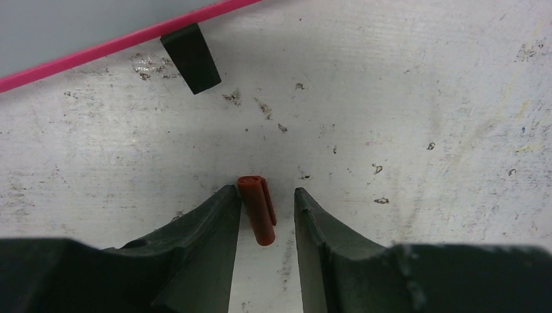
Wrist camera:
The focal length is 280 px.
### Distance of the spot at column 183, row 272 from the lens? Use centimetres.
6.3 centimetres

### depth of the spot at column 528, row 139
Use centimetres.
19.1 centimetres

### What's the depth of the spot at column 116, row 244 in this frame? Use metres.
0.148 metres

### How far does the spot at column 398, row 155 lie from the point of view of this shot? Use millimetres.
170 millimetres

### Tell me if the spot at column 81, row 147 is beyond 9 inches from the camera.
no

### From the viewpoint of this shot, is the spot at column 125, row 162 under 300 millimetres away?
yes

